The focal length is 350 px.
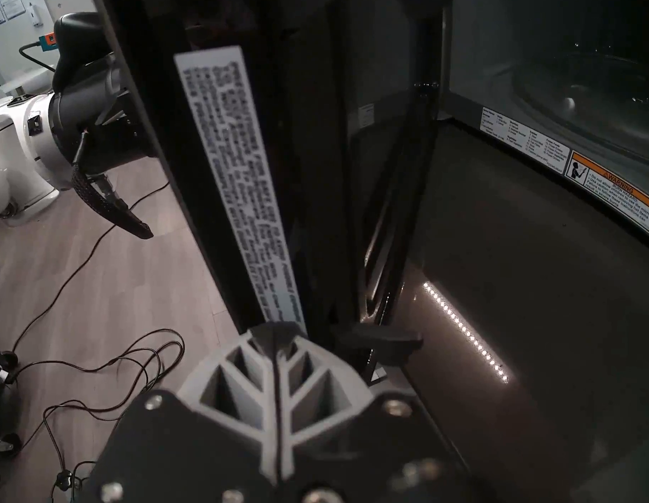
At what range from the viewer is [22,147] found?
0.205 metres

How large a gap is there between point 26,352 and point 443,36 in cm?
183.7

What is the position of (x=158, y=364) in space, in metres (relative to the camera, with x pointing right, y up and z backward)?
(-0.601, -0.422, -1.193)

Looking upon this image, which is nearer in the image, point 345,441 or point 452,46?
point 345,441

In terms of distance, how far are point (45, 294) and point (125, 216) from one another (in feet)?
6.075

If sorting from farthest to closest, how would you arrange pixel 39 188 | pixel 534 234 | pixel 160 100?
pixel 534 234, pixel 39 188, pixel 160 100

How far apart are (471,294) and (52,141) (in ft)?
1.064

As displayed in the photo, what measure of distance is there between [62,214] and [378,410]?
2.720m

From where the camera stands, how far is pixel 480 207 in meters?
0.327

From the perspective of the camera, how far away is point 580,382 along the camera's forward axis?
203mm

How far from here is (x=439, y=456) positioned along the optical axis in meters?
0.063

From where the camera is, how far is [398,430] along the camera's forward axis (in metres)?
0.070

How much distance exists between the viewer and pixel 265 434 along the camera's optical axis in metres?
0.070

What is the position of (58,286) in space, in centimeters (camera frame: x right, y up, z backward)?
(-137.1, -19.4, -156.4)

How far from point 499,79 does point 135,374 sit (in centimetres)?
135.5

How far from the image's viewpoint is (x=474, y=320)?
9.62 inches

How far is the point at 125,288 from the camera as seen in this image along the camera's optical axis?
1.506m

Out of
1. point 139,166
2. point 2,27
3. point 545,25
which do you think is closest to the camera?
point 545,25

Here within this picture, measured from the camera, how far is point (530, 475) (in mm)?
171

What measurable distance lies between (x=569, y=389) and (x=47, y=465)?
1.428m

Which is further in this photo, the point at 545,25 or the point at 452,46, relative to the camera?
the point at 545,25

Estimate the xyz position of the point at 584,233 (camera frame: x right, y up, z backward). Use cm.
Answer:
(22.4, 1.4, -29.0)

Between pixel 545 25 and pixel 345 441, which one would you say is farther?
pixel 545 25
